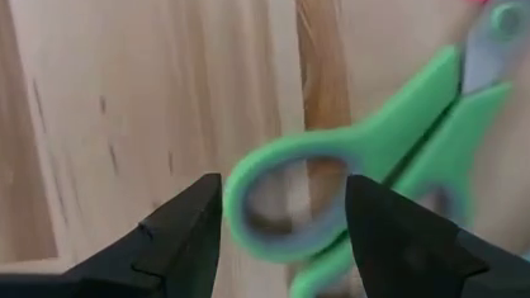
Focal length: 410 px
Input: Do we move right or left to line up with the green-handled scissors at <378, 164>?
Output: Right
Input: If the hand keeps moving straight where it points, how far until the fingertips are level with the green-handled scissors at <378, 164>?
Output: 0.9 inches
